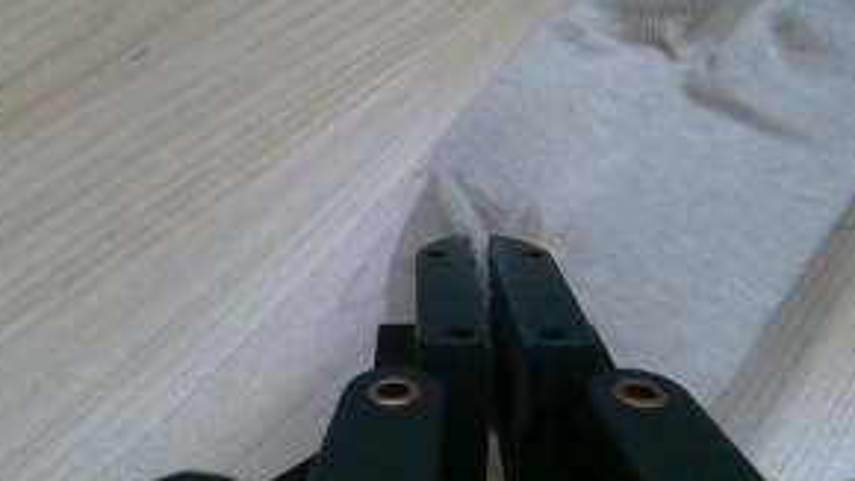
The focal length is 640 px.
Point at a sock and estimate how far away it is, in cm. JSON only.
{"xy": [661, 149], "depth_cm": 14.8}
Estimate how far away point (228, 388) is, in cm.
14.3
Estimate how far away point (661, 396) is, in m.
0.07
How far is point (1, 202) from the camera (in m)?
0.17
